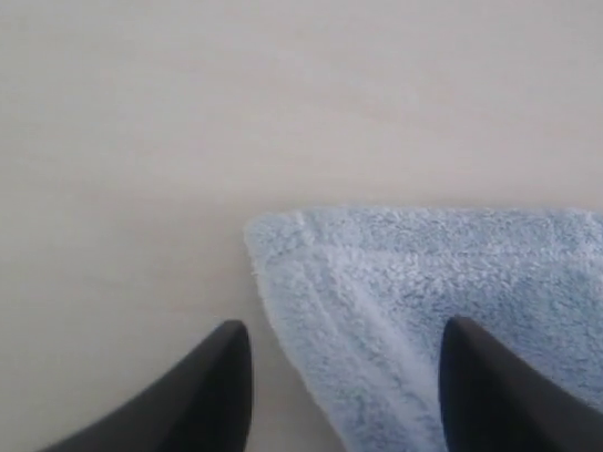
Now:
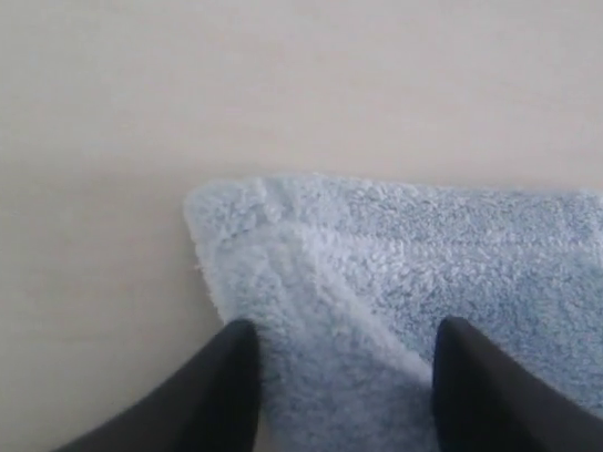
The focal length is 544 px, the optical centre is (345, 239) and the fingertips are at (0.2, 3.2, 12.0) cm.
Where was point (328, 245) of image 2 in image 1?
[353, 259]
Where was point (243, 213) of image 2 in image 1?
[286, 237]
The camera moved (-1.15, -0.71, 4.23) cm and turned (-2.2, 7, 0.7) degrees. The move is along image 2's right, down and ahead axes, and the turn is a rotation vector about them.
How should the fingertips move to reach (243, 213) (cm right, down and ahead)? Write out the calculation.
Match in image 1: (286, 237)
Lens distortion: too large to triangulate
Depth by eye ≈ 13.2 cm
Right of the camera = (x − centre x) × depth ÷ focal length = (243 − 345) × 13.2 ÷ 544 = -2.5 cm
Down from the camera = (y − centre y) × depth ÷ focal length = (213 − 239) × 13.2 ÷ 544 = -0.6 cm
Offset = (right, down, depth) − fingertips = (-2.5, -0.6, 13.2) − (0.2, 3.2, 12.0) = (-2.7, -3.8, 1.2) cm
Between the fingers? no
